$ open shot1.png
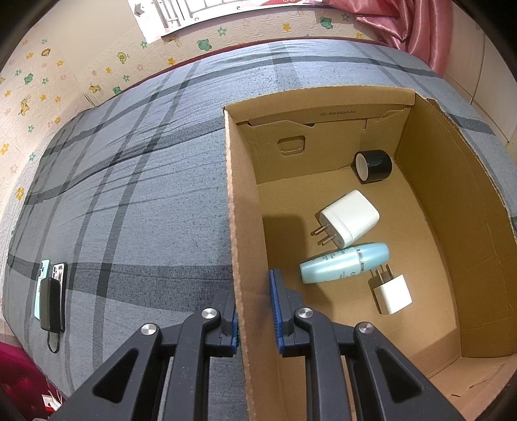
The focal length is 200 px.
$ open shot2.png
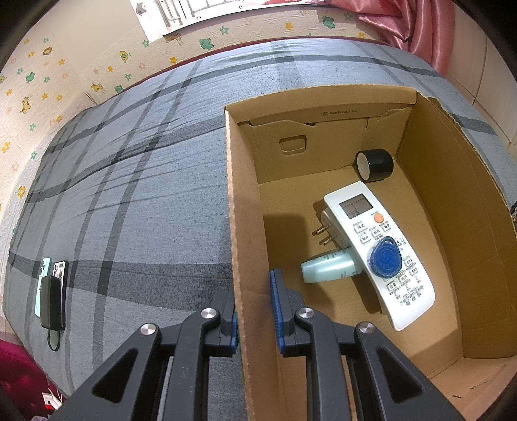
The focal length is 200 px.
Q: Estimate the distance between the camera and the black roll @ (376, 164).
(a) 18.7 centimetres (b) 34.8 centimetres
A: a
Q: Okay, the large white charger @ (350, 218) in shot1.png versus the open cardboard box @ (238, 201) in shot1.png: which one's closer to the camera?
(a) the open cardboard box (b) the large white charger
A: a
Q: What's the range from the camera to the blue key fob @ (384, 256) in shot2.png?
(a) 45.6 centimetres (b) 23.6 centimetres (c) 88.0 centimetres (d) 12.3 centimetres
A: d
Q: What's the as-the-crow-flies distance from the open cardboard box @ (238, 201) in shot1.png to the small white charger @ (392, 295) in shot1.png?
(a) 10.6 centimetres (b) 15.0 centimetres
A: b
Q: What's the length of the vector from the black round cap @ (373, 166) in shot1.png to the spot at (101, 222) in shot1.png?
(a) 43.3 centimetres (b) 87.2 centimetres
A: a
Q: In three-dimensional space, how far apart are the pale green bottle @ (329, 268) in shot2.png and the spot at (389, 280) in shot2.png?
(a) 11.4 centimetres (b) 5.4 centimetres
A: b
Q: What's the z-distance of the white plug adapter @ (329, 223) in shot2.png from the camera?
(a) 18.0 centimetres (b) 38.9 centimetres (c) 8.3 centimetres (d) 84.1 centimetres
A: a
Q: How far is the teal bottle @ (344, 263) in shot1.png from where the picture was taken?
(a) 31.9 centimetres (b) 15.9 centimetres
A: b
